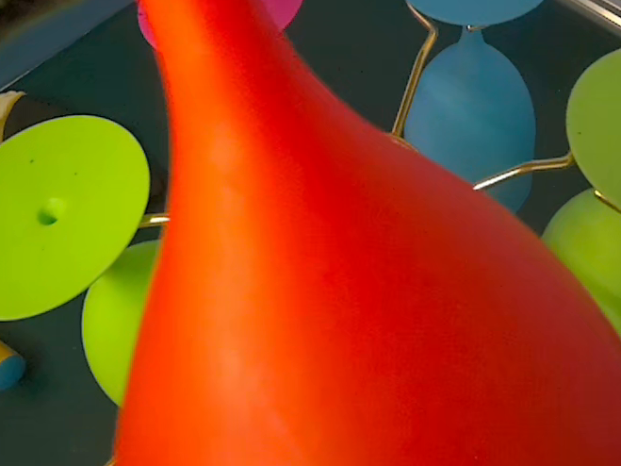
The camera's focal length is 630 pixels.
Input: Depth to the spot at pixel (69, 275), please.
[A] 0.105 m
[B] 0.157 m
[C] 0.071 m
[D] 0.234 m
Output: D
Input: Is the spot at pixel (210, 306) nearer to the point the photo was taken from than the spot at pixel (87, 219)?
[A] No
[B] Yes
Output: B
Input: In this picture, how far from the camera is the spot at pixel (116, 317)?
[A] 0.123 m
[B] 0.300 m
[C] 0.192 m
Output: B
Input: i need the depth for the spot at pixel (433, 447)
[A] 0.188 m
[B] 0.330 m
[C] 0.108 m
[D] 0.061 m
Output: D
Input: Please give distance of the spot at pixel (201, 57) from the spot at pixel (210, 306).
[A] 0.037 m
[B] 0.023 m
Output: B
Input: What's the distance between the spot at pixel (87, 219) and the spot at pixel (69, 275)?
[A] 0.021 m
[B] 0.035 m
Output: A
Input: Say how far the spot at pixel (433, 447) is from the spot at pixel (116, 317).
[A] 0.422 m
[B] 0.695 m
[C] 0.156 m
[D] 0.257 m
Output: D
